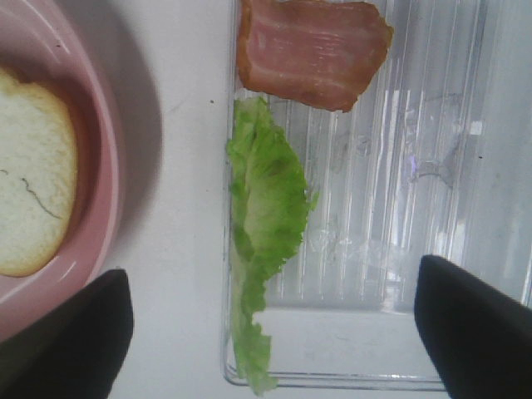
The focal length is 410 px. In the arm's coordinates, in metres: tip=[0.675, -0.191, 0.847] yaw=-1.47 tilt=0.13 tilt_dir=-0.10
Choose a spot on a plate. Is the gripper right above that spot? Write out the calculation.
Plate: pixel (41, 45)
Going straight down, the gripper lands at: (258, 209)
Offset right in the picture ≈ -0.097 m
Offset up in the picture ≈ 0.073 m
Picture right, in the arm's axes = (cos(yaw), sin(yaw)) = (cos(-1.47), sin(-1.47)) = (0.101, -0.995)
Picture up, in the arm's axes = (-sin(yaw), cos(yaw)) = (0.995, 0.101)
Move = offset right × picture right + offset up × picture up = -0.097 × (0.101, -0.995) + 0.073 × (0.995, 0.101) = (0.063, 0.104) m
Target = tip + move = (0.675, -0.191) + (0.063, 0.104) = (0.738, -0.087) m
Distance to move = √(0.063² + 0.104²) = 0.122 m
Lined up (within 0.02 m)? 0.122 ≥ 0.02, so no
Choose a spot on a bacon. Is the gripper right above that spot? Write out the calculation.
Bacon: pixel (314, 53)
Going straight down, the gripper lands at: (258, 209)
Offset right in the picture ≈ 0.025 m
Offset up in the picture ≈ 0.073 m
Picture right, in the arm's axes = (cos(yaw), sin(yaw)) = (cos(-1.47), sin(-1.47)) = (0.101, -0.995)
Picture up, in the arm's axes = (-sin(yaw), cos(yaw)) = (0.995, 0.101)
Move = offset right × picture right + offset up × picture up = 0.025 × (0.101, -0.995) + 0.073 × (0.995, 0.101) = (0.075, -0.018) m
Target = tip + move = (0.675, -0.191) + (0.075, -0.018) = (0.750, -0.209) m
Distance to move = √(0.075² + (-0.018)²) = 0.077 m
Lined up (within 0.02 m)? 0.077 ≥ 0.02, so no
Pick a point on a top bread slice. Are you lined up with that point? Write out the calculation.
Top bread slice: pixel (37, 135)
Going straight down, the gripper lands at: (258, 209)
Offset right in the picture ≈ -0.096 m
Offset up in the picture ≈ 0.036 m
Picture right, in the arm's axes = (cos(yaw), sin(yaw)) = (cos(-1.47), sin(-1.47)) = (0.101, -0.995)
Picture up, in the arm's axes = (-sin(yaw), cos(yaw)) = (0.995, 0.101)
Move = offset right × picture right + offset up × picture up = -0.096 × (0.101, -0.995) + 0.036 × (0.995, 0.101) = (0.026, 0.099) m
Target = tip + move = (0.675, -0.191) + (0.026, 0.099) = (0.701, -0.092) m
Distance to move = √(0.026² + 0.099²) = 0.102 m
Lined up (within 0.02 m)? 0.102 ≥ 0.02, so no
